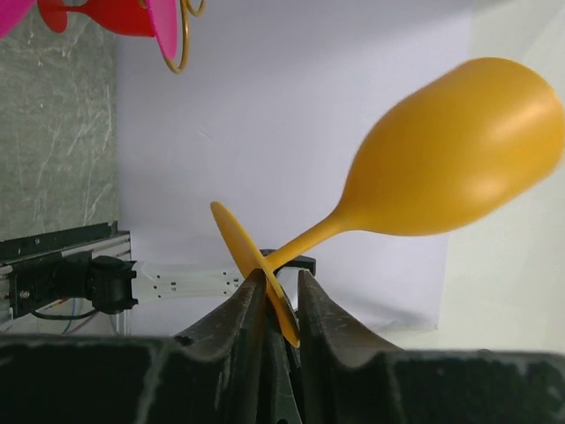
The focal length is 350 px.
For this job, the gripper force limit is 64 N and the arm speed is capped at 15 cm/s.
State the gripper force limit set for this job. The gripper force limit is 64 N.
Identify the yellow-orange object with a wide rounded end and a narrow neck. It looks like a plastic spoon or scoop-shaped piece, possibly part of a toy cup or goblet.
How far apart are the spot near column 458, row 149 and pixel column 192, row 79 in real space, point to point (cm)? Just the number. 81.4
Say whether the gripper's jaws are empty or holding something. Holding something
Looking at this photo, would you say pixel column 49, row 119 is nearer to the camera than pixel column 192, row 79? yep
What is the distance between the camera and pixel column 475, row 33 (cm)? Just the number. 79.1
I'd like the distance from the camera to the spot near column 458, row 149. (Unit: cm) Just the number. 15.6
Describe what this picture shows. A close-up wrist-camera view shows a black gripper with a yellow-orange plastic piece, in front of a pale surface, with pink and red items at the top left and part of a robot arm at the left.
